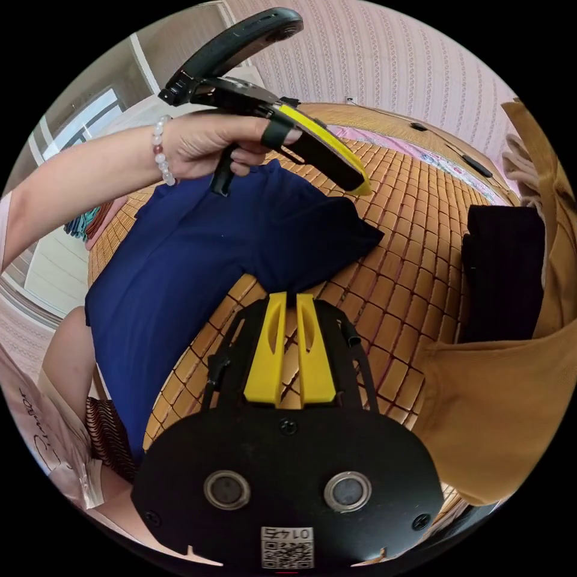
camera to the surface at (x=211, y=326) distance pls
175 mm.
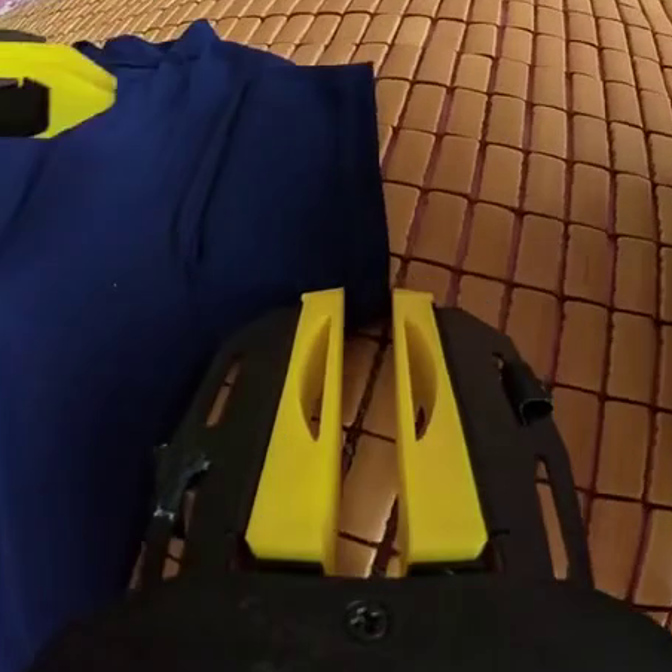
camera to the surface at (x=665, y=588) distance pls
111 mm.
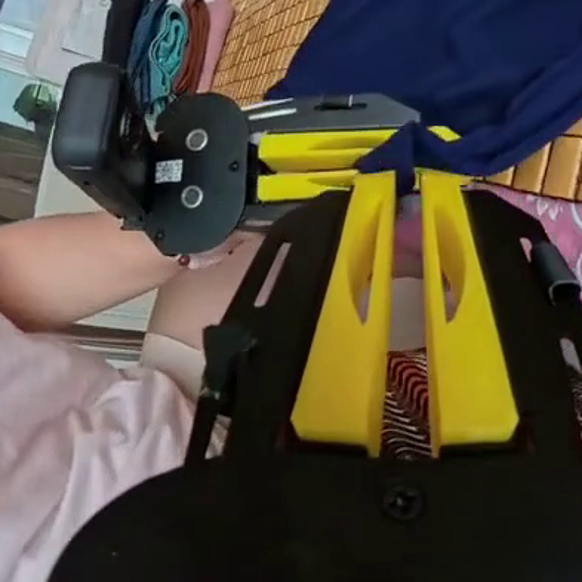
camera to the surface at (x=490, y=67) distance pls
222 mm.
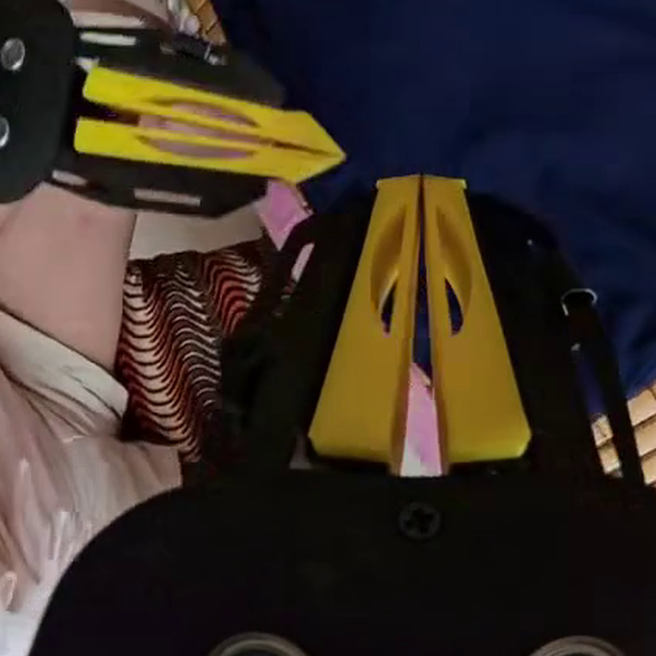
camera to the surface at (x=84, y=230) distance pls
365 mm.
